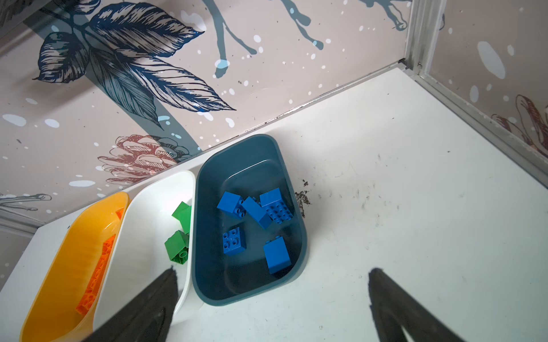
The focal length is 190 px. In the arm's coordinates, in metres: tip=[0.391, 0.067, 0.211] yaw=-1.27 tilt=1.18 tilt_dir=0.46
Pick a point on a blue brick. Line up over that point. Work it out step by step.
Blue brick: pixel (278, 261)
Where the gripper would land: (330, 310)
Error right in the image ~ -0.054 m
Error up in the image ~ 0.050 m
Image right, in the arm's axes = (cos(yaw), sin(yaw)) = (cos(-1.27), sin(-1.27)) = (0.296, -0.955)
Image up, in the arm's axes = (-sin(yaw), cos(yaw)) = (0.955, 0.296)
Move = error right * image right + error up * image up = -0.054 * (0.296, -0.955) + 0.050 * (0.955, 0.296) = (0.032, 0.066) m
New position = tip + move = (0.391, 0.067) + (0.032, 0.066) = (0.423, 0.133) m
Length of the move = sqrt(0.032**2 + 0.066**2) = 0.073 m
Lined up before moving (within 0.02 m)? 0.073 >= 0.02, so no
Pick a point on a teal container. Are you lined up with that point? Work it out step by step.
Teal container: pixel (246, 170)
Where the gripper would land: (330, 310)
Error right in the image ~ -0.128 m
Error up in the image ~ 0.232 m
Image right, in the arm's axes = (cos(yaw), sin(yaw)) = (cos(-1.27), sin(-1.27)) = (0.296, -0.955)
Image up, in the arm's axes = (-sin(yaw), cos(yaw)) = (0.955, 0.296)
Move = error right * image right + error up * image up = -0.128 * (0.296, -0.955) + 0.232 * (0.955, 0.296) = (0.184, 0.191) m
New position = tip + move = (0.391, 0.067) + (0.184, 0.191) = (0.575, 0.258) m
Length of the move = sqrt(0.184**2 + 0.191**2) = 0.265 m
Lined up (within 0.02 m)? 0.265 >= 0.02, so no
